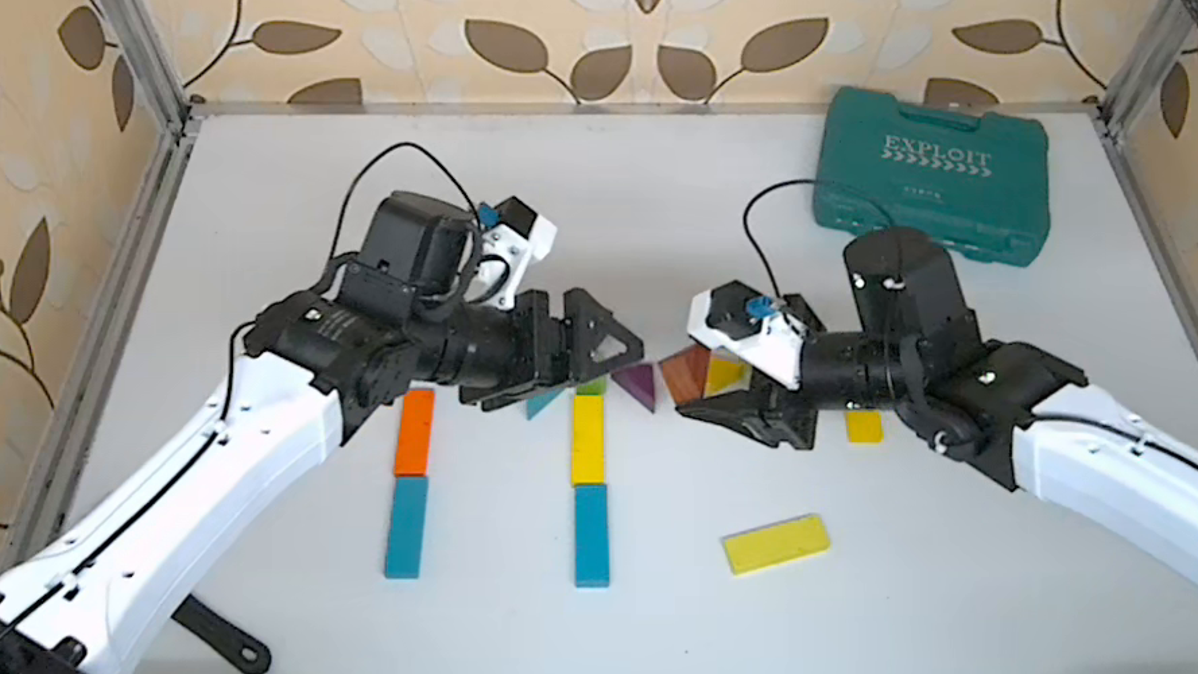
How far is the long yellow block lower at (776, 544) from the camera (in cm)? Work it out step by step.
Physical size: about 9.6 cm
Edges: (724, 558), (827, 530)
Size in the image = sqrt((827 - 724)^2 + (558 - 530)^2) = 107 px
Focal length: about 990 px
Depth = focal length * physical size / size in the image = 990 * 9.6 / 107 = 88.8 cm
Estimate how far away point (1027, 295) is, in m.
1.07
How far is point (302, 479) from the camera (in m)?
0.54
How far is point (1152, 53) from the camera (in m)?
1.18
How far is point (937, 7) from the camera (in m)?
1.14
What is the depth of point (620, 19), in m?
1.16
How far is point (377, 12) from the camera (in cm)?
114.6
